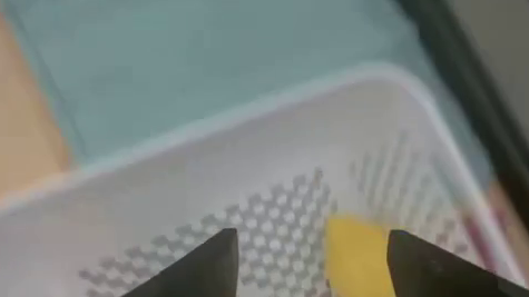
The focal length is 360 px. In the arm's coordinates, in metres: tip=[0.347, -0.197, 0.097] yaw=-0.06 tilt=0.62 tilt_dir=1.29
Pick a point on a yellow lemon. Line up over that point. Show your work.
Yellow lemon: pixel (355, 239)
Where the gripper would land: (265, 266)
Offset right in the picture ≈ 0.042 m
Offset up in the picture ≈ 0.013 m
Picture right, in the arm's axes = (cos(yaw), sin(yaw)) = (cos(-0.06), sin(-0.06)) = (0.998, -0.060)
Picture up, in the arm's axes = (-sin(yaw), cos(yaw)) = (0.060, 0.998)
Move = offset right × picture right + offset up × picture up = 0.042 × (0.998, -0.060) + 0.013 × (0.060, 0.998) = (0.043, 0.010) m
Goal = tip + move = (0.347, -0.197) + (0.043, 0.010) = (0.390, -0.187) m
Length of the move = √(0.043² + 0.010²) = 0.044 m
Lined up to begin with (within 0.02 m)? 0.044 ≥ 0.02, so no
